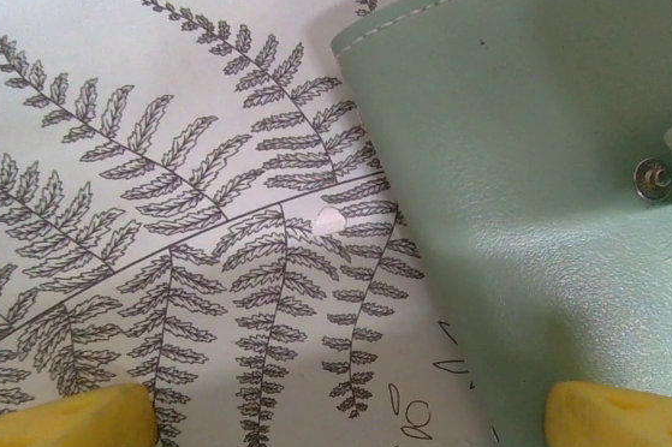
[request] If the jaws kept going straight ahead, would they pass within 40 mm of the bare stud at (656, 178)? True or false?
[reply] false
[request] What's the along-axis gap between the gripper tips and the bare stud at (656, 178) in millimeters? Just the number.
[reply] 21
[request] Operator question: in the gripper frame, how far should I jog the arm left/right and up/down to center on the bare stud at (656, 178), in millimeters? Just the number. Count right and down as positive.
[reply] 60, -40
